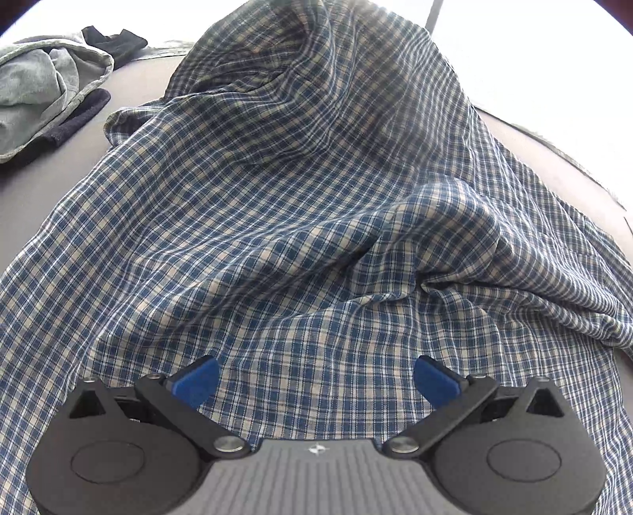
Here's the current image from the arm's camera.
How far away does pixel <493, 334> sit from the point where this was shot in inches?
That's 6.9 inches.
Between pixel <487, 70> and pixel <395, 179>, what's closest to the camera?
Pretty sure it's pixel <395, 179>.
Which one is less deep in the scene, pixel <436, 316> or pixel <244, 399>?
Pixel <244, 399>, by the look of it.
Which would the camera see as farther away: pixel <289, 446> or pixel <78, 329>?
Pixel <78, 329>, it's more distant.
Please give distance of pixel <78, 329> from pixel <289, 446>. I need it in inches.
Straight line: 6.8 inches.
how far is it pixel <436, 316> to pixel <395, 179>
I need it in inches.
I'd say 5.0 inches.
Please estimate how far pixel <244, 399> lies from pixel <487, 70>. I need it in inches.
I'd say 23.7 inches.
